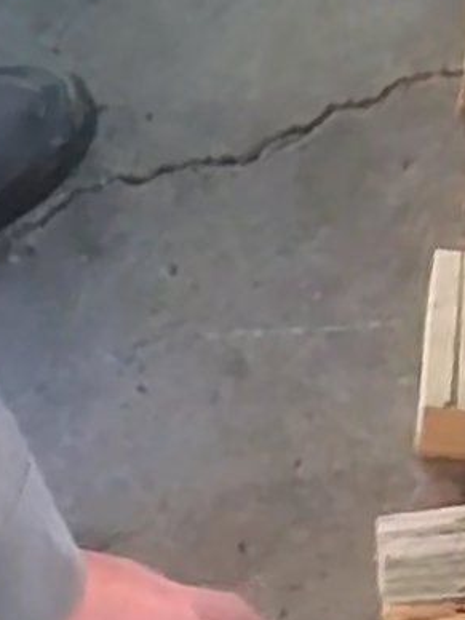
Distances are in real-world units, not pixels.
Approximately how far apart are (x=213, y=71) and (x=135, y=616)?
16.10 inches

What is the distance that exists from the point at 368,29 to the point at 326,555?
367mm

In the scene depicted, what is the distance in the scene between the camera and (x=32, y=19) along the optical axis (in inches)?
31.65

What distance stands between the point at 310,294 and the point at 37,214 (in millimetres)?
182

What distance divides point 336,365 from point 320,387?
0.017 metres

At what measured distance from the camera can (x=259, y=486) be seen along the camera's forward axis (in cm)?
64.0

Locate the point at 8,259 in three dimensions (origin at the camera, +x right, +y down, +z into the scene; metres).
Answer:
(-0.136, -0.031, 0.718)

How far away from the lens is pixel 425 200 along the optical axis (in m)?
0.716

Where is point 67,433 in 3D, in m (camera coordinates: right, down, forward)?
(-0.093, 0.070, 0.666)

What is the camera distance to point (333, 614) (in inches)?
23.92

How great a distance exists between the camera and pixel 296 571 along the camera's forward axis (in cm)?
61.9

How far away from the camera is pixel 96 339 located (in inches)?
27.20

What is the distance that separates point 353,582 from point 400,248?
0.206 meters

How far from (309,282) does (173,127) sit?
14.7 cm

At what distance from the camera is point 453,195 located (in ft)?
2.339

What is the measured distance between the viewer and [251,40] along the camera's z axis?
2.575ft

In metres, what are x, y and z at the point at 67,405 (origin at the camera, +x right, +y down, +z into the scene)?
(-0.094, 0.055, 0.678)

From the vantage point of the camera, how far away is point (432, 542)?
0.526m
